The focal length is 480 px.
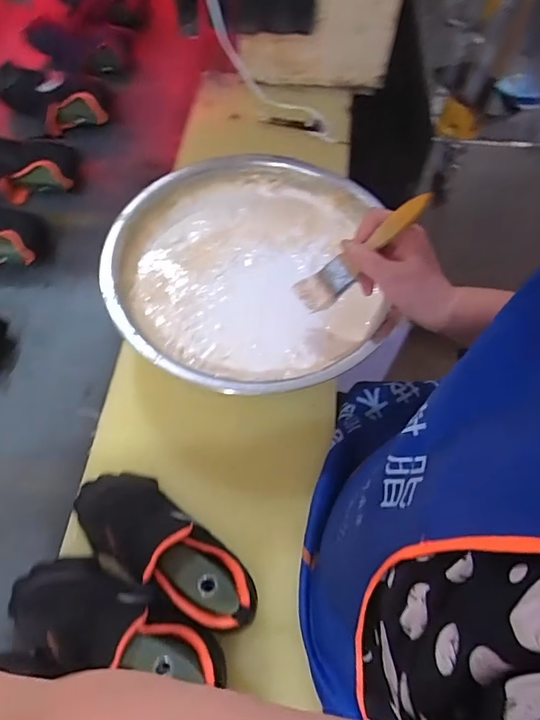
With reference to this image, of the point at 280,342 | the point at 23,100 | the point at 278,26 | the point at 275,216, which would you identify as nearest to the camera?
the point at 280,342

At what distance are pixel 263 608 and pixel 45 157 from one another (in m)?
0.720

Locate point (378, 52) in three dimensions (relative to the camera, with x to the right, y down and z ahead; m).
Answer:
(0.190, -0.537, 0.831)

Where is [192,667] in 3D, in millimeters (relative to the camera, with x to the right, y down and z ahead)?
(-59, 235, 363)

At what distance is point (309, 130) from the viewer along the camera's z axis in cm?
80.4

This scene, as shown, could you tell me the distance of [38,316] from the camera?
642 millimetres

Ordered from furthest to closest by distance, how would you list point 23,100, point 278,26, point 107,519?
point 278,26
point 23,100
point 107,519

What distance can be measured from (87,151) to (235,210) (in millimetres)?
400

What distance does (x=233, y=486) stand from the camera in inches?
20.71

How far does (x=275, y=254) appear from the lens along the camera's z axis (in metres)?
0.591

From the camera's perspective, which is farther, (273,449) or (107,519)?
(273,449)

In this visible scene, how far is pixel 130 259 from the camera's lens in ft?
1.823

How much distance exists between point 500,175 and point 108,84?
0.775 metres

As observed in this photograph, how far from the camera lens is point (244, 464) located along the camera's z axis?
1.767 feet

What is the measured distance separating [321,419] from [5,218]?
0.530 meters

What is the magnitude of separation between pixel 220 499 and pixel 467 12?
45.48 inches

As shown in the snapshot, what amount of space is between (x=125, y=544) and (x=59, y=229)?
525 millimetres

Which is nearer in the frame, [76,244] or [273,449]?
[273,449]

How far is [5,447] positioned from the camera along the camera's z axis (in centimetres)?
56.7

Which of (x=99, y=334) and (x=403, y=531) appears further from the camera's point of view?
(x=99, y=334)

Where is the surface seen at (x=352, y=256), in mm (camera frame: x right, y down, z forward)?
(81, -102, 465)

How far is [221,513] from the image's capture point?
0.510 m

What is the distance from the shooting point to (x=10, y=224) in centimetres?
68.6
